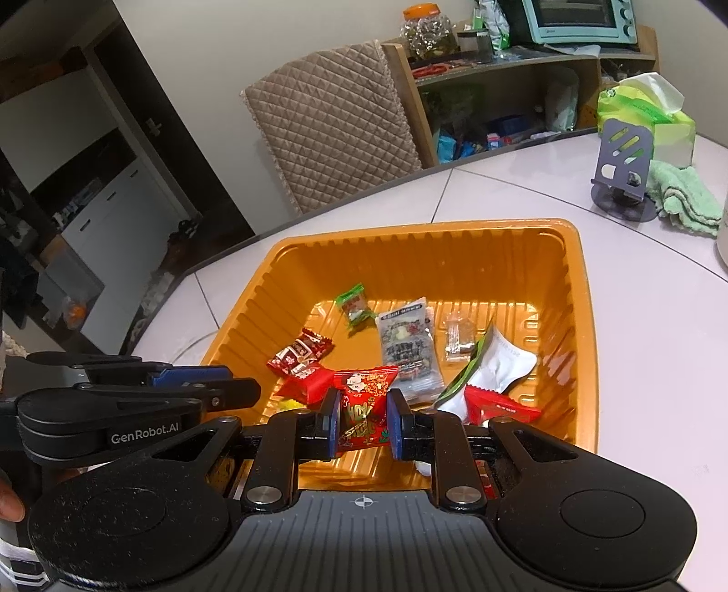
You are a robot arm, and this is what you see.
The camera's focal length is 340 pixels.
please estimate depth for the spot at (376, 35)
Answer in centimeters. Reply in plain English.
The estimated depth of the spot at (376, 35) from the camera is 85.2 cm.

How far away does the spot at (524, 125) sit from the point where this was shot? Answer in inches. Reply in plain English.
The distance between the lens and the spot at (524, 125) is 37.8 in.

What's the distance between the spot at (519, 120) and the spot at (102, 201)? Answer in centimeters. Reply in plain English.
The segment joining the spot at (519, 120) and the spot at (102, 201) has a length of 260.6 cm.

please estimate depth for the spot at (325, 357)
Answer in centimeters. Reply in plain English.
The camera sees the spot at (325, 357) at a depth of 30.3 cm.

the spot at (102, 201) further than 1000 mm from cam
yes

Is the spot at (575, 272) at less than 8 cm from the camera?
no

